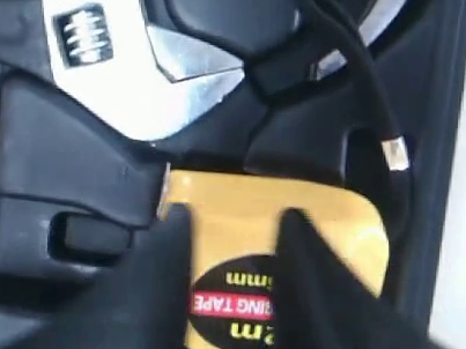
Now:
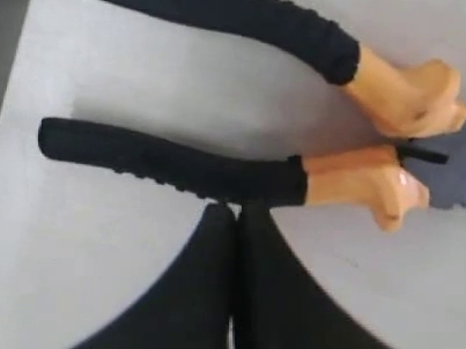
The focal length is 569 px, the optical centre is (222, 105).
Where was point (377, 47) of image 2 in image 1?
out of view
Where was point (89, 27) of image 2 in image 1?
out of view
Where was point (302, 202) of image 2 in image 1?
out of view
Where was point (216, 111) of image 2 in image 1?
out of view
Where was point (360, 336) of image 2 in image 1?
on the gripper
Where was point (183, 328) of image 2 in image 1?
on the gripper
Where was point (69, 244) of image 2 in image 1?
out of view
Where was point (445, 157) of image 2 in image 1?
out of view
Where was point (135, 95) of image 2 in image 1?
out of view
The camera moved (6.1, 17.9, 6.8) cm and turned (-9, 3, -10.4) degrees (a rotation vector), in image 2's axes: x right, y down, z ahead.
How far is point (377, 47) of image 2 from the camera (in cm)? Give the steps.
Same point in image 1: out of view, so can't triangulate
Depth ≈ 14.8 cm
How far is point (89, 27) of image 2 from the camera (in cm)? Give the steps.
Same point in image 1: out of view, so can't triangulate
Depth ≈ 14.7 cm
